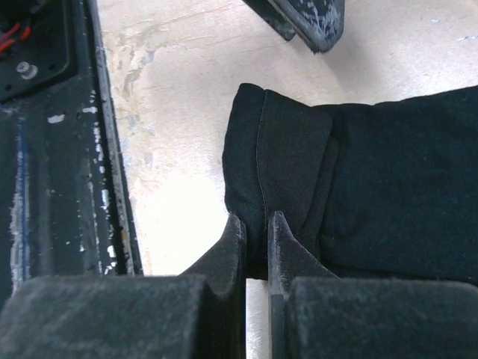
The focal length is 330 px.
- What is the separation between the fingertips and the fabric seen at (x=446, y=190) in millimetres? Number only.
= 86
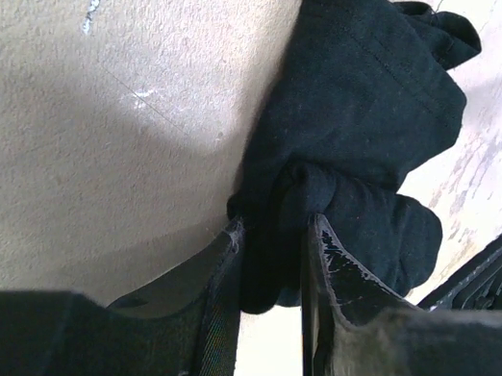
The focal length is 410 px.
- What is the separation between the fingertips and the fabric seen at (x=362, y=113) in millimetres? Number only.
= 51
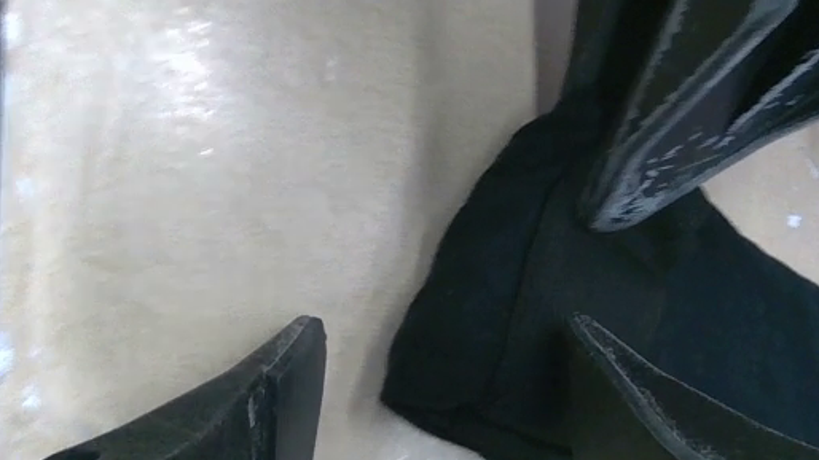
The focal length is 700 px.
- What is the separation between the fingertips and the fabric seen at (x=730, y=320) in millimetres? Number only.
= 101
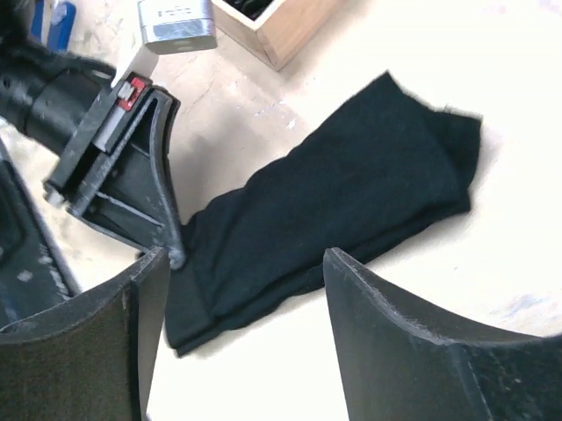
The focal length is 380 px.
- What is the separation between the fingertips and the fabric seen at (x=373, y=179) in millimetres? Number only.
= 125
